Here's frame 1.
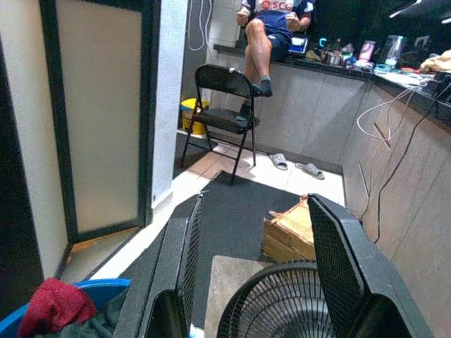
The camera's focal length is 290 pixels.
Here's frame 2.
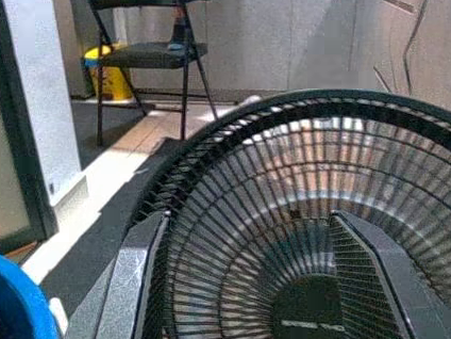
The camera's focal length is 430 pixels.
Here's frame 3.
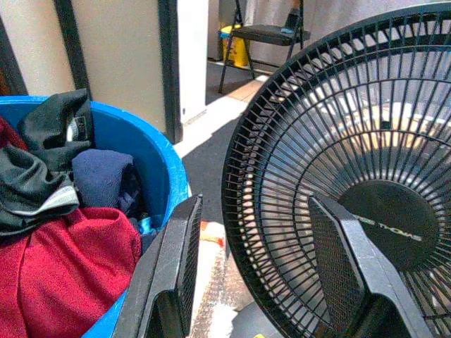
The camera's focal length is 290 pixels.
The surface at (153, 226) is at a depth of 256 millimeters.
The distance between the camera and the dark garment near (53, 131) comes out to 273 millimeters.
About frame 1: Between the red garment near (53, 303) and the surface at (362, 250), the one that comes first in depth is the surface at (362, 250).
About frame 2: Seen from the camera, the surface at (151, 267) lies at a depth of 84 millimeters.
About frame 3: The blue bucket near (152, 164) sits 263 millimeters from the camera.
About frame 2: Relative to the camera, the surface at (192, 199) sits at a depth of 340 millimeters.
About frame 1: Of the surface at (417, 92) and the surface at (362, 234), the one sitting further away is the surface at (417, 92).
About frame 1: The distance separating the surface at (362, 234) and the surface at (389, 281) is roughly 15 millimeters.
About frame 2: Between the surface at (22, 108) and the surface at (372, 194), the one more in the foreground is the surface at (372, 194).
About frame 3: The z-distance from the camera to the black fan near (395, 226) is 240 millimeters.
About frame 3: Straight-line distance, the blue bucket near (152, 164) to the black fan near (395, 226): 217 millimeters.
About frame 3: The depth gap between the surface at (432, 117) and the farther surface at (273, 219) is 92 millimeters.
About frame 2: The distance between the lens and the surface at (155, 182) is 338 millimeters.
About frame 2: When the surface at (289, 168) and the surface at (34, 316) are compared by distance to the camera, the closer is the surface at (34, 316).
